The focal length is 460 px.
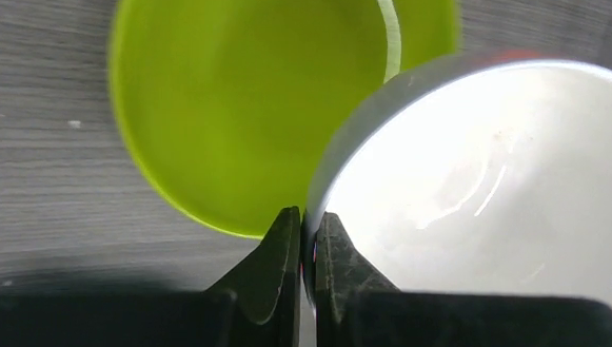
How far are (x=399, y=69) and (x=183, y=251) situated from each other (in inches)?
5.26

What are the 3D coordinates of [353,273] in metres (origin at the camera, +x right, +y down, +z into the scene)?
(0.009, 0.019, 0.089)

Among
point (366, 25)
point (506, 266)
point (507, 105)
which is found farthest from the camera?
point (366, 25)

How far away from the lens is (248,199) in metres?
0.20

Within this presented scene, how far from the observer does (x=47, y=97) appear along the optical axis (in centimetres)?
16.3

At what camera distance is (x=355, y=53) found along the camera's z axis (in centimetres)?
20.3

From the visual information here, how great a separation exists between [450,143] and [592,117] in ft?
0.15

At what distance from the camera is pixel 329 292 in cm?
7.8

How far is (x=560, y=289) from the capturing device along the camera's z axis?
17.0 cm

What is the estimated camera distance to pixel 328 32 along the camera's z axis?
0.635 feet

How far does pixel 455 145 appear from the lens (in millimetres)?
163

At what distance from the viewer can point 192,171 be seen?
18.5cm

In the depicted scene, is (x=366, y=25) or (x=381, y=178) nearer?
(x=381, y=178)

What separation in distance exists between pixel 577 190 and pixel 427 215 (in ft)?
0.18

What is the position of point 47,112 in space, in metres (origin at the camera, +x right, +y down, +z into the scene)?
(-0.093, -0.022, 0.165)

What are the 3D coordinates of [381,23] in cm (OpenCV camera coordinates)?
(3.4, -6.7, 20.2)

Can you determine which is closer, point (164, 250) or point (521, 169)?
point (521, 169)

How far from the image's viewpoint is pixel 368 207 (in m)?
0.16

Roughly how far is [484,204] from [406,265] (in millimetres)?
39

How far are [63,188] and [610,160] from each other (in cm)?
19.8

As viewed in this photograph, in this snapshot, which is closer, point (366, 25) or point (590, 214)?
point (590, 214)

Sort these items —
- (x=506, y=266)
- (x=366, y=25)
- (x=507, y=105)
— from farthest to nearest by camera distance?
(x=366, y=25) → (x=506, y=266) → (x=507, y=105)

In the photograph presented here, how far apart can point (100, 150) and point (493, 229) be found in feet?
0.52
